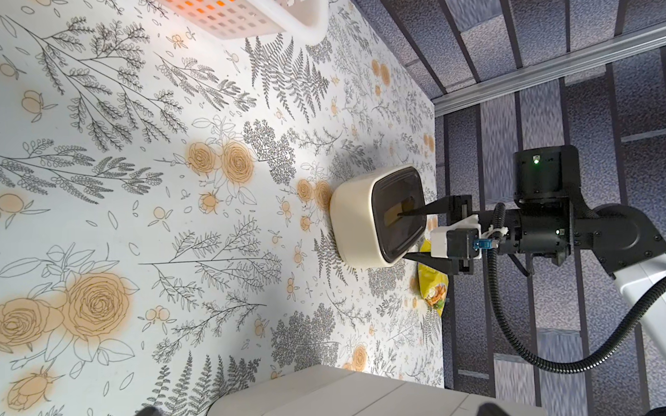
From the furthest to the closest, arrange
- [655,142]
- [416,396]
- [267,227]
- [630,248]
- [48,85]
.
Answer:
1. [655,142]
2. [630,248]
3. [267,227]
4. [416,396]
5. [48,85]

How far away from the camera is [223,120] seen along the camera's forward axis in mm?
320

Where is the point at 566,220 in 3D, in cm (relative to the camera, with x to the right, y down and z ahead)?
(28.7, 1.7, 41.7)

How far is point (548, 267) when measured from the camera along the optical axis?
752mm

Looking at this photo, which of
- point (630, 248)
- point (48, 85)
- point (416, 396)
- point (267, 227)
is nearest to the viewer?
point (48, 85)

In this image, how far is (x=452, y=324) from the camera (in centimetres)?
84.3

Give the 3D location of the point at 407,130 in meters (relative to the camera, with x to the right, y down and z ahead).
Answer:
(0.159, -0.154, 0.728)

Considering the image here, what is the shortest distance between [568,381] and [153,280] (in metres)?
0.84

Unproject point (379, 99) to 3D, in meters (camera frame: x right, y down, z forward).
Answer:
(0.085, -0.187, 0.626)

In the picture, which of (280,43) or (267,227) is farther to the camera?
(280,43)

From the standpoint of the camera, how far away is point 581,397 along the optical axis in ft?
2.22

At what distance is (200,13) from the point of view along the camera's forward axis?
10.90 inches

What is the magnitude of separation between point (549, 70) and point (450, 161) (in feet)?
0.93

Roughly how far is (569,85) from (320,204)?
726mm

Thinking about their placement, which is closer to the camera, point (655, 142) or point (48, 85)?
point (48, 85)

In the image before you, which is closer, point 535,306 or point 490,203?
point 535,306

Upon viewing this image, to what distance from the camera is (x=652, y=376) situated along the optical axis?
0.63 m

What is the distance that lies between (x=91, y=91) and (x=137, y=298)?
0.470ft

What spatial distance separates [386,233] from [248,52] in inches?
10.42

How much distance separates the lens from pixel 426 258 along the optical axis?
0.47 m

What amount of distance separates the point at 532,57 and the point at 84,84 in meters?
0.90

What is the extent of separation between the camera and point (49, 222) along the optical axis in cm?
19.6

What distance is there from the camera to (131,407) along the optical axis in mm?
216
